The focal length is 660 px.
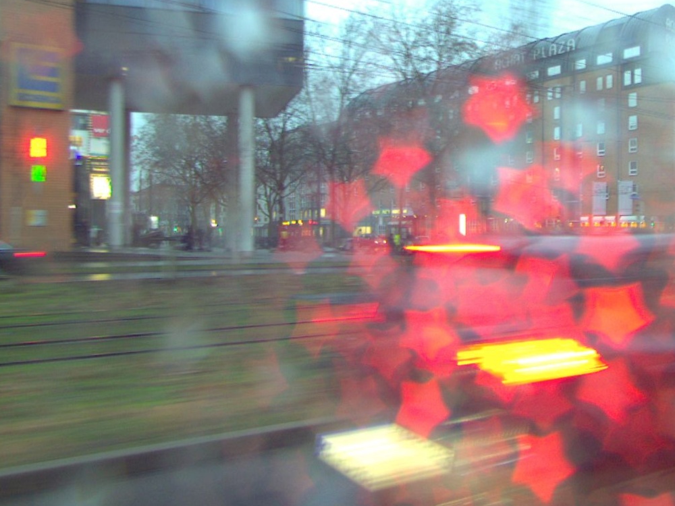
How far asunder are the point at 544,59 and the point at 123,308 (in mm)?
9080

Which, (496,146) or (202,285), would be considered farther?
(202,285)

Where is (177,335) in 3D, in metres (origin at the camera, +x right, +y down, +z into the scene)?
(-2.38, 1.17, 9.96)

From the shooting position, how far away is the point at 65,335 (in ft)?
32.2

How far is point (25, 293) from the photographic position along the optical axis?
1505cm

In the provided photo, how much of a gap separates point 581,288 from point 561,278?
0.12 meters

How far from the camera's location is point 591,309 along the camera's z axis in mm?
2691

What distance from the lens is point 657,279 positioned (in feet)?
10.1

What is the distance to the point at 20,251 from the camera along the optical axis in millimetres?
19666

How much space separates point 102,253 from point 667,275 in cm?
3349

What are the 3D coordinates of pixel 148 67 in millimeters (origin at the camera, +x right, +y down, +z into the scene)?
(-10691, -10155, 37269)

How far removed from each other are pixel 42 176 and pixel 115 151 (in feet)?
17.6

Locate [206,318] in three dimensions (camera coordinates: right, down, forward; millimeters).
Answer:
(-2298, 1093, 11737)

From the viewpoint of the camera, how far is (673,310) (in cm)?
299

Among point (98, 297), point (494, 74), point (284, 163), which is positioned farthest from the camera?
point (284, 163)

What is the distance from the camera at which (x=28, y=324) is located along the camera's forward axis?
10932 millimetres

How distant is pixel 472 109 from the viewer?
4400cm

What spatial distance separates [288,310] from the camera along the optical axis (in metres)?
12.9

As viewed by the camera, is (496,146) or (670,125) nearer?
(496,146)

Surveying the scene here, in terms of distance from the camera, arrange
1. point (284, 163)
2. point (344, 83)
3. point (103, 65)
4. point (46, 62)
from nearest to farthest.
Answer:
point (46, 62), point (103, 65), point (344, 83), point (284, 163)

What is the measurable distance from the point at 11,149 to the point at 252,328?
65.6 ft

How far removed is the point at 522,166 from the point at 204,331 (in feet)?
18.2

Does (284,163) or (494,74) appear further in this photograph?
(284,163)
